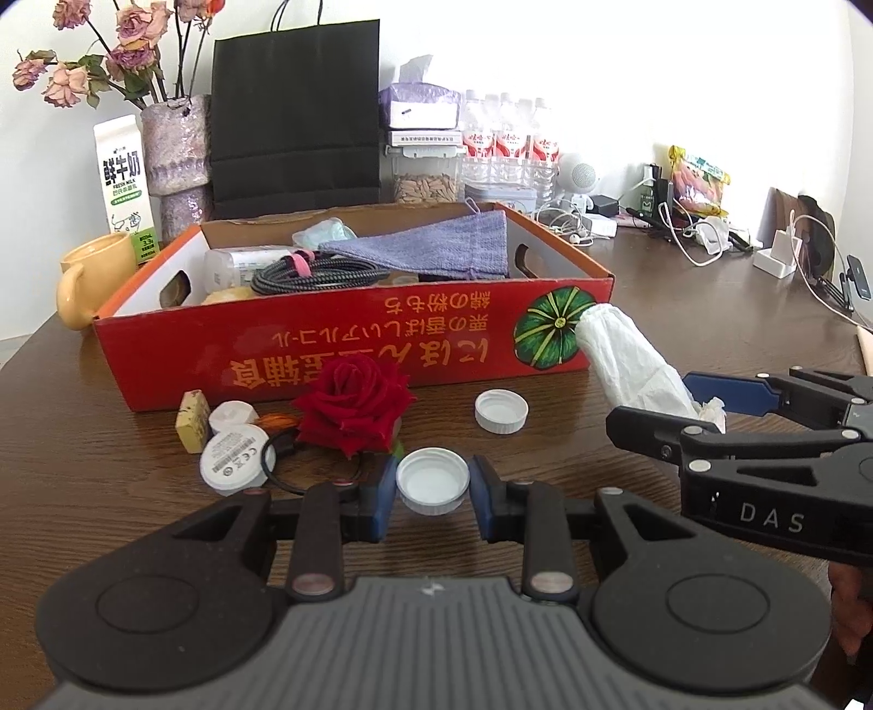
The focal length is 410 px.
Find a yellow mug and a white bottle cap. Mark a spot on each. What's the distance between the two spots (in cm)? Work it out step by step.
Yellow mug: at (101, 265), depth ~ 30.7 cm
White bottle cap: at (501, 410), depth ~ 22.7 cm
Gap in the image plane ~ 40.2 cm
Depth gap = 30.7 - 22.7 = 8.0 cm
Total distance = sqrt(gap in the image plane**2 + depth gap**2) = sqrt(40.2**2 + 8.0**2) = 41.0 cm
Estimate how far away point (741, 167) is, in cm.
72.6
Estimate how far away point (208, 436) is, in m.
0.205
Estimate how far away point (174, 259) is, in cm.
29.3
